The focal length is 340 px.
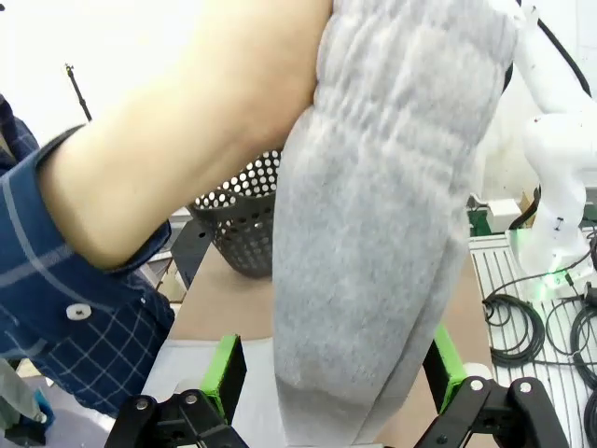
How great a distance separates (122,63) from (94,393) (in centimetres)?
184.3

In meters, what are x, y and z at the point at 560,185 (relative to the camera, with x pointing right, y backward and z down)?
(0.480, -0.480, -0.079)

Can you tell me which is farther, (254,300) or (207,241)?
(207,241)

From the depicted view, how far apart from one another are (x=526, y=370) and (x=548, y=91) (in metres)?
0.53

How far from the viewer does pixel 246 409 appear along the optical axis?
47.3 centimetres

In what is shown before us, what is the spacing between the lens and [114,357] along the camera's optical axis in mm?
507

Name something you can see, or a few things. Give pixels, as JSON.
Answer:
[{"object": "pants", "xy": [373, 234]}]

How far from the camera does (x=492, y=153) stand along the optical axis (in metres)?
1.62

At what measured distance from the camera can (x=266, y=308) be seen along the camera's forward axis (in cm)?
61.9

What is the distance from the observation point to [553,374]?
0.49 m

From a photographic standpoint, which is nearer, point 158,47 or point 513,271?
point 513,271

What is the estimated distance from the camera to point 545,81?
43.1 centimetres

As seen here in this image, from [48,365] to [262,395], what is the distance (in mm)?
370

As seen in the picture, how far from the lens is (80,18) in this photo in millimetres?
1442

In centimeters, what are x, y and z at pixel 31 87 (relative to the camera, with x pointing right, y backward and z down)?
(-199.6, -179.8, -106.0)

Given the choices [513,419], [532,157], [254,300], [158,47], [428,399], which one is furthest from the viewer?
[158,47]

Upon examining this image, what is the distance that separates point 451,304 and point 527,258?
1.053 ft

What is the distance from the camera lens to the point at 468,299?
534mm
